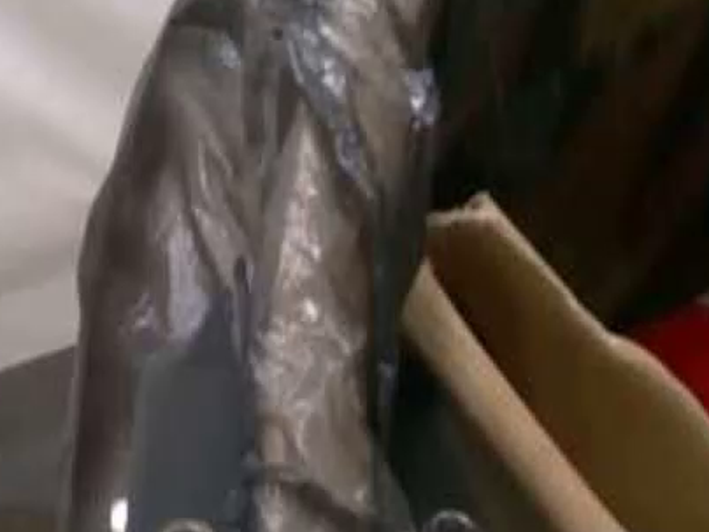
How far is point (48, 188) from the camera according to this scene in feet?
0.929

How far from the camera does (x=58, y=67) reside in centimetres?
26.5

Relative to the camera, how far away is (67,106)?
271 mm

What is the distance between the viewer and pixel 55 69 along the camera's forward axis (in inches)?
10.42

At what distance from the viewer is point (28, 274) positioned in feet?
0.987

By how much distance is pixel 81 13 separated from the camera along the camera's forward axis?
10.25 inches

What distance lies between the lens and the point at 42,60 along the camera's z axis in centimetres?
26.2

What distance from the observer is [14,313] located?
31.2 centimetres
